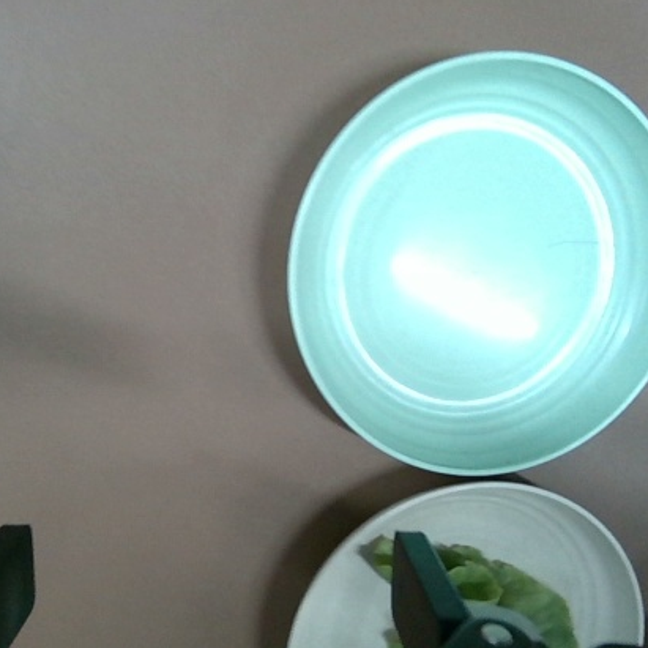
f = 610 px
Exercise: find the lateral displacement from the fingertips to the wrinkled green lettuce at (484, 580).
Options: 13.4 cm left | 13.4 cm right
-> 13.4 cm right
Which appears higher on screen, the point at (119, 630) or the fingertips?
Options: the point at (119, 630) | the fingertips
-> the fingertips
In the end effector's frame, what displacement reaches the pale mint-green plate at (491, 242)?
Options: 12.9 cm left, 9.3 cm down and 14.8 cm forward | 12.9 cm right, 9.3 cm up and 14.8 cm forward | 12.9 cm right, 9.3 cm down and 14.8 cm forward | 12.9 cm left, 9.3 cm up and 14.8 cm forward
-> 12.9 cm right, 9.3 cm up and 14.8 cm forward
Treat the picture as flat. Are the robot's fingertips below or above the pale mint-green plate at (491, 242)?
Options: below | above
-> below
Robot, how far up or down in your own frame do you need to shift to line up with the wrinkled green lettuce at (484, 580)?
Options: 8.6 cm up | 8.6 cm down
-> 8.6 cm down
